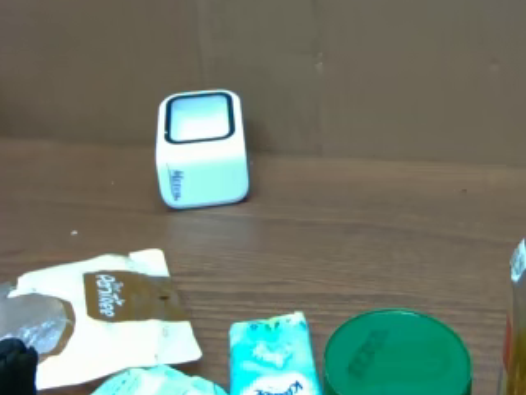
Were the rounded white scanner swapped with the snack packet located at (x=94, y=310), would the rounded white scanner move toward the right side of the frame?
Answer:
No
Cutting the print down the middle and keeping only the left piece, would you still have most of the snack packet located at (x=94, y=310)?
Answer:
Yes
